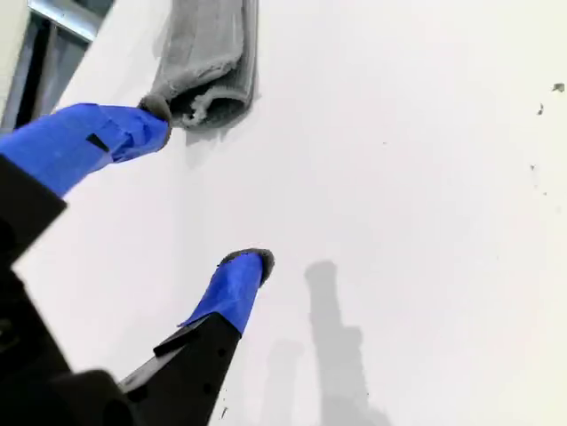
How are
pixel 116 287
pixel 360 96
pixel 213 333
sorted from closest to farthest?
pixel 213 333 → pixel 360 96 → pixel 116 287

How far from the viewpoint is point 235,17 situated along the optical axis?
28.5 centimetres

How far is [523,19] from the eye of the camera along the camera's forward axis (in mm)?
155

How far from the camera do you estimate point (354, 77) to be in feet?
0.682

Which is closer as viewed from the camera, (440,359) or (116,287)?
(440,359)

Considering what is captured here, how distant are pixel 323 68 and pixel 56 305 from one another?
0.327m

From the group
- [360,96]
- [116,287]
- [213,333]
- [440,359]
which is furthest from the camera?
[116,287]

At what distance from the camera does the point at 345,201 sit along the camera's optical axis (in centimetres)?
18.9

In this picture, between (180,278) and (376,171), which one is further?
(180,278)

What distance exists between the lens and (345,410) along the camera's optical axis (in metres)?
0.159

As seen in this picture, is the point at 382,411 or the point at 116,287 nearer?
the point at 382,411

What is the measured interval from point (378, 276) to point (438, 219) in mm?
33

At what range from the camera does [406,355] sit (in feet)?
0.491

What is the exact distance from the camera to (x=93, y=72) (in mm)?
505

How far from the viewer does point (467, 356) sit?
0.136 m

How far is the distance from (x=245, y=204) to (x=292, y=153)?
0.042 meters

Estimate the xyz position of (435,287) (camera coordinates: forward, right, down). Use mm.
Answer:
(150, 57, 28)

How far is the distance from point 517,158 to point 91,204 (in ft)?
1.204

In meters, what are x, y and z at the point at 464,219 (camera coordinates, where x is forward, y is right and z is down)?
(0.150, 0.067, 0.002)

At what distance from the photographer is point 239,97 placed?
262 mm

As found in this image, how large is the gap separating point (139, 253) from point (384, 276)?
20.7 cm

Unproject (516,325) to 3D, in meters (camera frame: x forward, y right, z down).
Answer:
(0.129, 0.075, 0.036)

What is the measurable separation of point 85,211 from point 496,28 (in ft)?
1.217
